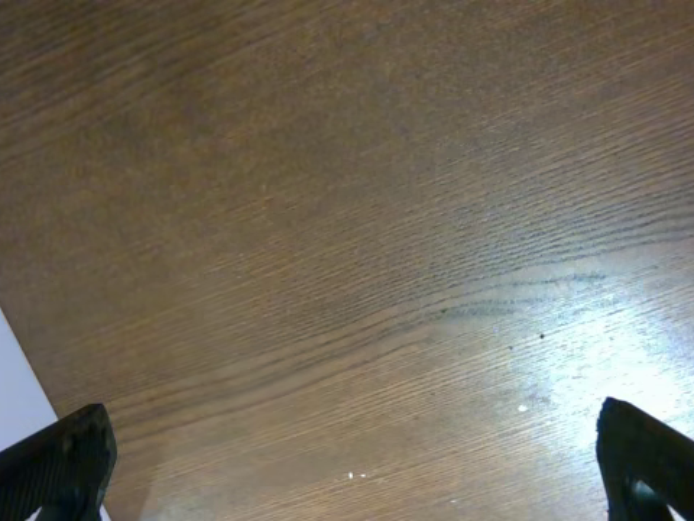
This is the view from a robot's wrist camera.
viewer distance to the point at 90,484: 86 mm
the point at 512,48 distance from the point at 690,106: 91 mm
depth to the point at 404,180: 231 mm
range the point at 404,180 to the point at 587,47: 102 mm
